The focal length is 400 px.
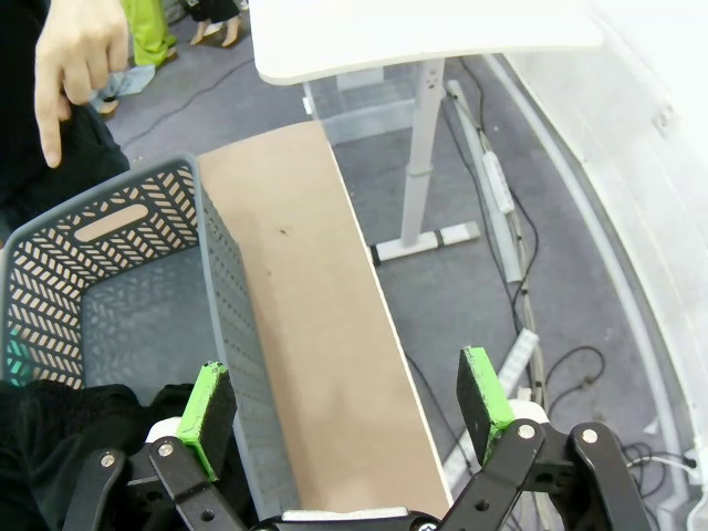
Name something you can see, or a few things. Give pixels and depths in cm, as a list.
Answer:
- bare brown table (300, 276): 37.8 cm

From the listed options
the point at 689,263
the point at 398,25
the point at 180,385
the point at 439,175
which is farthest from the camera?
the point at 439,175

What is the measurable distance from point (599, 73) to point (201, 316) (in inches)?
55.71

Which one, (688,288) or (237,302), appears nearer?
(237,302)

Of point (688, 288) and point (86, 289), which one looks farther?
point (688, 288)

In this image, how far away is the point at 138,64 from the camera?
6.051 feet

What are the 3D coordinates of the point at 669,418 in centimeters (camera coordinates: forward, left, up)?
(102.7, -110.0, -49.5)

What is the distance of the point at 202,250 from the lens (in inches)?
9.81

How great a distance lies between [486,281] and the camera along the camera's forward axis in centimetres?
130.3

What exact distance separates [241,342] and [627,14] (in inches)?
52.55

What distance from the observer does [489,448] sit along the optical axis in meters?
0.10

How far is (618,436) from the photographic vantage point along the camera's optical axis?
105.2 cm

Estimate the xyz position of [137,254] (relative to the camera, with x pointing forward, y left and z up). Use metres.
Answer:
(0.374, 0.221, 0.022)

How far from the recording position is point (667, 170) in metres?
0.92

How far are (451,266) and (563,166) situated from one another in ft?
2.20

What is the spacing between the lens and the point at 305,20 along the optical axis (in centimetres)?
55.9

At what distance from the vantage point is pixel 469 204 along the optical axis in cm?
142.3

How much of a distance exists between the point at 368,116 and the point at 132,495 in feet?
5.13
